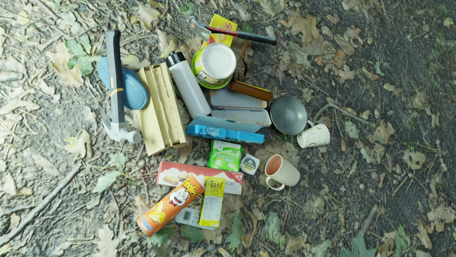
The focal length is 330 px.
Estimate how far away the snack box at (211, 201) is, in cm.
100.9
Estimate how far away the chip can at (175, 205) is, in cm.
95.8
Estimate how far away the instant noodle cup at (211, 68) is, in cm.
106.7
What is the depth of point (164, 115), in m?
0.926
